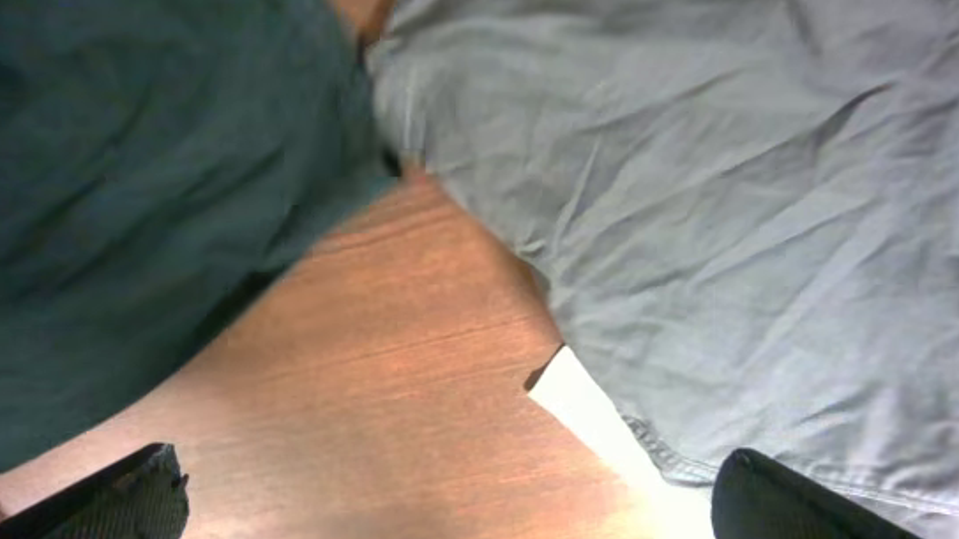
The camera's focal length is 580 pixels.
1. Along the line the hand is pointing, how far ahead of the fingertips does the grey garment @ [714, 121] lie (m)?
0.228 m more.
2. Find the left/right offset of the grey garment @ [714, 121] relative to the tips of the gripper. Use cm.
Something like 13.5 cm right.
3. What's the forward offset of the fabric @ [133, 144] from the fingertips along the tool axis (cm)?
That'd be 27.8 cm.
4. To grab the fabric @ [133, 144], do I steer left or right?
Left.
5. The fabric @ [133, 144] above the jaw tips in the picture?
Yes.
